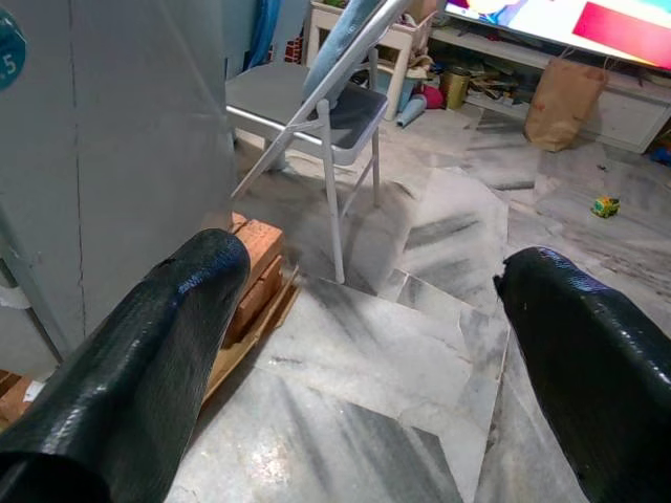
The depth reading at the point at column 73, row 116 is 0.451 m.
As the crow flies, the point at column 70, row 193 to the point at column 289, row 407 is 0.619 m.
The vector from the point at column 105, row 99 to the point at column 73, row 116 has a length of 0.050 m.
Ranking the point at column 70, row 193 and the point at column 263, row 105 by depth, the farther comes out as the point at column 263, row 105.
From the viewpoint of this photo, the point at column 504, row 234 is 1.435 m away.
